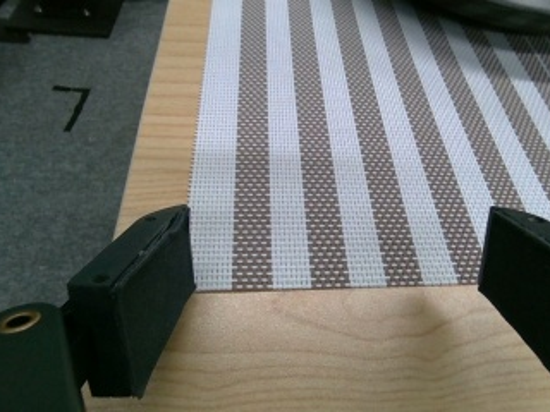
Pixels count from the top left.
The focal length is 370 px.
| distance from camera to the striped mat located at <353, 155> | 5.3in |
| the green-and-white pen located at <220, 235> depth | no green-and-white pen in view |
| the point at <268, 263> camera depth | 4.4in |
